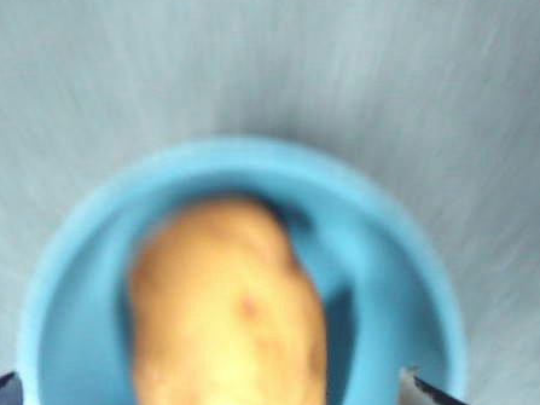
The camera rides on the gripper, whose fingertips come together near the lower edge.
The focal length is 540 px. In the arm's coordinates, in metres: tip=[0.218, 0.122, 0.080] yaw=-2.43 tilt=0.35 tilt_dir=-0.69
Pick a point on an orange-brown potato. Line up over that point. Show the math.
Orange-brown potato: at (230, 345)
Spot straight below the gripper: (221, 377)
Error right in the image ≈ 0.002 m
Error up in the image ≈ 0.009 m
Image right, in the arm's axes = (cos(yaw), sin(yaw)) = (cos(-2.43), sin(-2.43)) = (-0.757, -0.653)
Image up, in the arm's axes = (-sin(yaw), cos(yaw)) = (0.653, -0.757)
Move = error right · image right + error up · image up = 0.002 · (-0.757, -0.653) + 0.009 · (0.653, -0.757) = (0.004, -0.008) m
Target = tip + move = (0.218, 0.122) + (0.004, -0.008) = (0.222, 0.114) m
Length of the move = √(0.004² + (-0.008)²) = 0.009 m
Lined up to begin with (within 0.02 m)? 0.009 < 0.02, so yes
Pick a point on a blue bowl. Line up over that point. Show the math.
Blue bowl: at (71, 307)
Spot straight below the gripper: (221, 377)
Error right in the image ≈ -0.048 m
Error up in the image ≈ 0.016 m
Image right, in the arm's axes = (cos(yaw), sin(yaw)) = (cos(-2.43), sin(-2.43)) = (-0.757, -0.653)
Image up, in the arm's axes = (-sin(yaw), cos(yaw)) = (0.653, -0.757)
Move = error right · image right + error up · image up = -0.048 · (-0.757, -0.653) + 0.016 · (0.653, -0.757) = (0.047, 0.019) m
Target = tip + move = (0.218, 0.122) + (0.047, 0.019) = (0.265, 0.141) m
Length of the move = √(0.047² + 0.019²) = 0.051 m
Lined up to begin with (within 0.02 m)? 0.051 ≥ 0.02, so no
